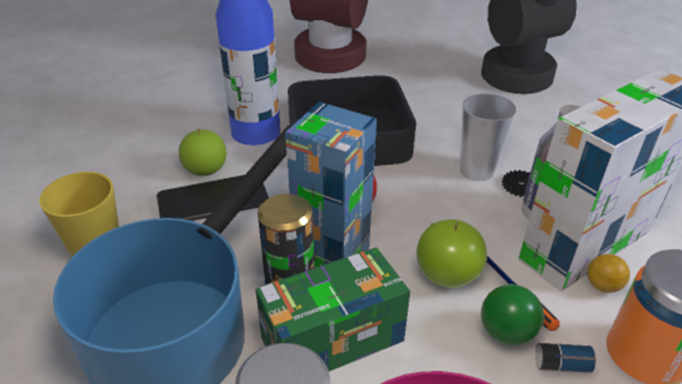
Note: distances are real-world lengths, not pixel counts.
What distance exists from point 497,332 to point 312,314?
18.7 centimetres

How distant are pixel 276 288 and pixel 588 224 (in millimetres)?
321

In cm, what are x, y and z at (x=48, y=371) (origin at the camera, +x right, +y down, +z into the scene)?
(-29.2, 17.9, 59.0)

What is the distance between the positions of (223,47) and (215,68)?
0.28 meters

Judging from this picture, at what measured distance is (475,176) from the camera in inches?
32.68

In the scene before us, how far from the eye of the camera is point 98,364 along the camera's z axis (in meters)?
0.52

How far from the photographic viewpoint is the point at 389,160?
858 millimetres

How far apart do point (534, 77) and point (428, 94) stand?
16.9 cm

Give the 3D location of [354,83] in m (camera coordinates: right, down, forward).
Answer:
(0.020, -0.168, 0.953)

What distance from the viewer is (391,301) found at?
571mm

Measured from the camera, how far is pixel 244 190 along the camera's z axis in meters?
0.65

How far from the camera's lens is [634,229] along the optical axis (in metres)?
0.72

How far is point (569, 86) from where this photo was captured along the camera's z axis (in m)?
1.04

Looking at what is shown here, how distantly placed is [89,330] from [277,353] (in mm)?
253

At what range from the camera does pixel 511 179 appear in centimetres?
82.5

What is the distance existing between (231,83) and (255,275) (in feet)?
0.96

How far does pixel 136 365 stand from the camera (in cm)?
50.9

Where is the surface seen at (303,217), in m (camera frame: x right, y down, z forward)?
(-0.036, 0.024, 0.572)
